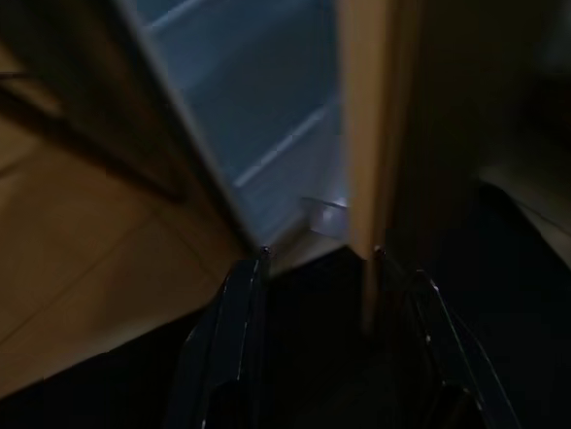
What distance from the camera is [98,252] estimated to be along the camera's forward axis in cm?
90.6

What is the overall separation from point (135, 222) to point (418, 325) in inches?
36.36

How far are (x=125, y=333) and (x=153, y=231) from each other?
23.1cm

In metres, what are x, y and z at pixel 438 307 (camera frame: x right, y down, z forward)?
(0.032, 0.020, 0.080)

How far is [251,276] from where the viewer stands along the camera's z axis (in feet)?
0.29

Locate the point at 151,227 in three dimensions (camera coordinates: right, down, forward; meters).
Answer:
(-0.314, 0.029, 0.908)

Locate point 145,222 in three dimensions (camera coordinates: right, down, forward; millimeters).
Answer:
(-331, 18, 915)

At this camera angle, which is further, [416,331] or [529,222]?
[529,222]

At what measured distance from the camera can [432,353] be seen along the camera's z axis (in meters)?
0.07

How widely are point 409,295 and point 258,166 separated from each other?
0.57 metres

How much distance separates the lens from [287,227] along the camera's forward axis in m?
0.81

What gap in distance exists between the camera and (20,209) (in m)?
1.01

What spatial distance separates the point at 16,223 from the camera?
3.273 ft

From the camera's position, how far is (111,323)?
0.84 meters

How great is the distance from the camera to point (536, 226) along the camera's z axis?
2.497 feet

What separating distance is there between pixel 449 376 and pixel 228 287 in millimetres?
47

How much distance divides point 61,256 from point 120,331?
25.3cm

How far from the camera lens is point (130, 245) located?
0.90 metres

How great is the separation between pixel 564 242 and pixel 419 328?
83.2 cm
